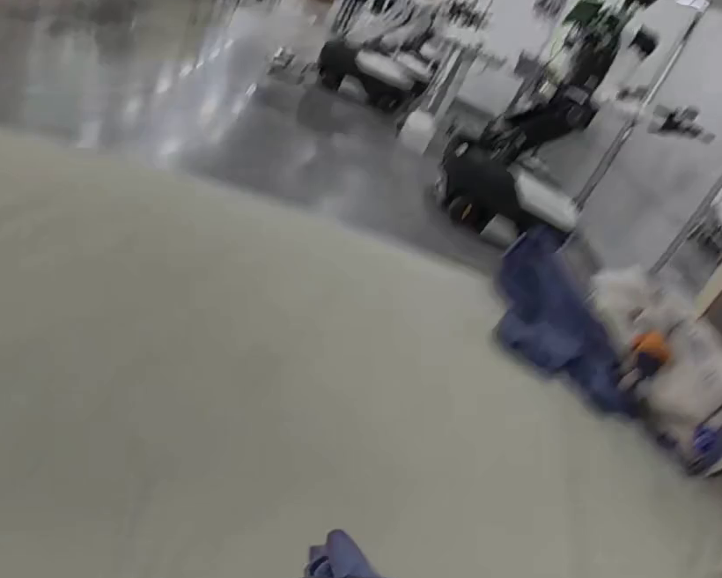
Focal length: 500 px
depth to the point at 276,93: 3.060 m
distance camera to the point at 513,294: 0.760 m
nearer the camera, the point at 132,217 or the point at 18,413: The point at 18,413
the point at 193,282 depth: 0.480 m
lens-to-point at 648,252 distance: 2.425 m
the point at 212,242 distance from viewpoint: 0.551 m
the point at 648,252 ↔ the point at 193,282 distance: 2.596 m
